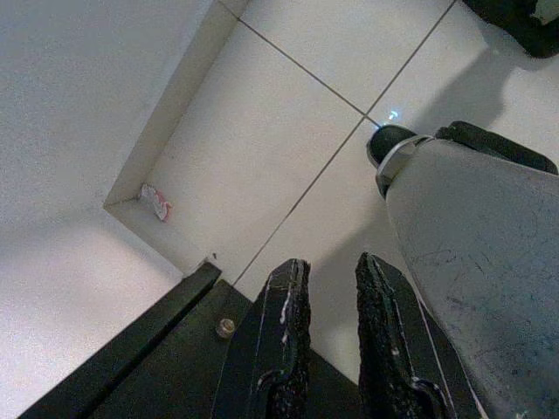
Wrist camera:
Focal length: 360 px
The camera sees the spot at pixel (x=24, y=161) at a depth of 41 cm.
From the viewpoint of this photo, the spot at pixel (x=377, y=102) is 58 cm away.
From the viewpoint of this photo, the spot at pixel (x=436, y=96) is 56 cm away.
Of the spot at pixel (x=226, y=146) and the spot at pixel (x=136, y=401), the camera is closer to the spot at pixel (x=136, y=401).
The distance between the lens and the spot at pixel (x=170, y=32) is 47 cm.
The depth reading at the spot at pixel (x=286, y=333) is 8 cm.
